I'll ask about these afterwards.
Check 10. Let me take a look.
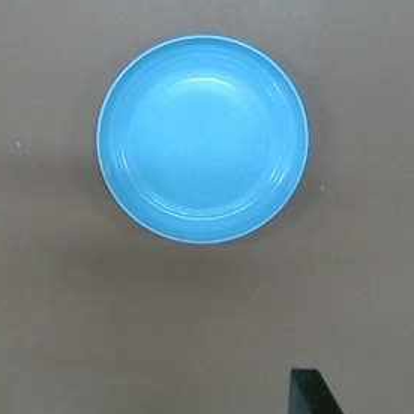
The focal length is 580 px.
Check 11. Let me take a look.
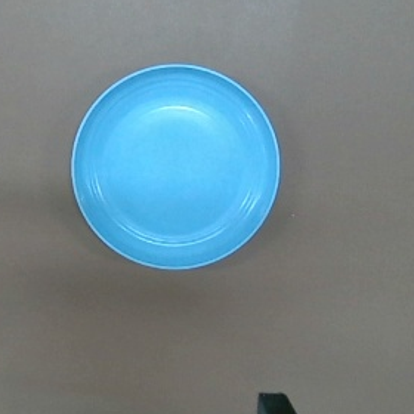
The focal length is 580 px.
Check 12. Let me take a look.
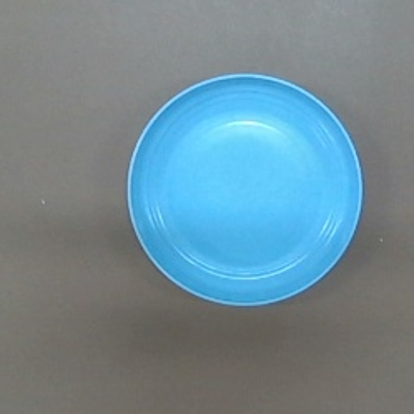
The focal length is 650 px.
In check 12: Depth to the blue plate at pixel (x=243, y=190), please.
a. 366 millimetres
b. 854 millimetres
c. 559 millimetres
c
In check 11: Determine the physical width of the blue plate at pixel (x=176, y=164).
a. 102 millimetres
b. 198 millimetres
b
